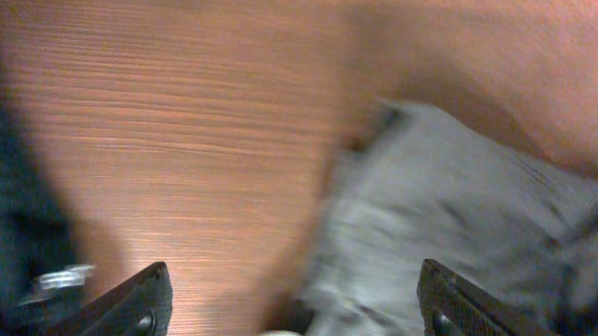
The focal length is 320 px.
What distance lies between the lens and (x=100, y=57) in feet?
0.636

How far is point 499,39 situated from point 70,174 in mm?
303

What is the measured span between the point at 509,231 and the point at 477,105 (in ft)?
0.331

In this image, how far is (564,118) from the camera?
0.234m

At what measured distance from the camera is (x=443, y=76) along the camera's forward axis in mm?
219

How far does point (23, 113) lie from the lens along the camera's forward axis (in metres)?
0.193

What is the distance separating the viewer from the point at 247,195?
21.6 cm

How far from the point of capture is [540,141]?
234 millimetres

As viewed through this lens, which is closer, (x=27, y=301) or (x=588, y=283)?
(x=27, y=301)

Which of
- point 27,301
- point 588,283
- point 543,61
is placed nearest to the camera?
point 27,301

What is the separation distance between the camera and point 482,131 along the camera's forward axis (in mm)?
228

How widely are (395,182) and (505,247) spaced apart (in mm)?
105

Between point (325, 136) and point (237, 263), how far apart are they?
4.22 inches

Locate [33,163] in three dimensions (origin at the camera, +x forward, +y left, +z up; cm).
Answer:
(19.7, 16.7, 0.3)

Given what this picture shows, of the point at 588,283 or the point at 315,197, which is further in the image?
the point at 588,283

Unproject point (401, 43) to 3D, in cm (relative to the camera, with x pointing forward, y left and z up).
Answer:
(21.3, -6.9, 8.4)

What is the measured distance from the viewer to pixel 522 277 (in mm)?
248

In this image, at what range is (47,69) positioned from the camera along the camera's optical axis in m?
0.192

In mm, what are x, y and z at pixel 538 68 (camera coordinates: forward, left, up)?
(226, -173, 71)

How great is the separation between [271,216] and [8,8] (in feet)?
0.665

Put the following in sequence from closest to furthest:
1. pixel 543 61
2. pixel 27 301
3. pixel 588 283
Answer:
pixel 27 301
pixel 543 61
pixel 588 283

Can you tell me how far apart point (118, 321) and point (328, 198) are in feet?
0.543
